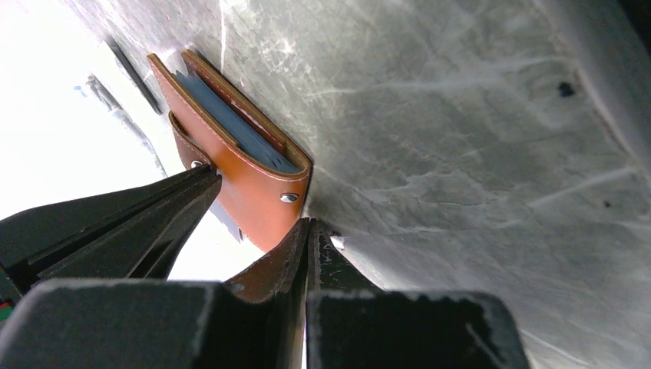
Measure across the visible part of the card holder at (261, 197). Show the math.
Physical span ~ 8.1 cm
Opposite edges: (152, 72), (298, 217)
Apparent span = sqrt((298 - 152)**2 + (217 - 72)**2) = 206 px
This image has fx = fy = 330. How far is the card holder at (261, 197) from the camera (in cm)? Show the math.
Distance = focal length * physical span / apparent span = 330 * 8.1 / 206 = 13.0 cm
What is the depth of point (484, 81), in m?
0.052
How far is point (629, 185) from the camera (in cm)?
4.6
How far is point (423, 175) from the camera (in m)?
0.077
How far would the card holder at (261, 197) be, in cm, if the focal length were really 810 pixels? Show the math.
Distance = focal length * physical span / apparent span = 810 * 8.1 / 206 = 31.8 cm
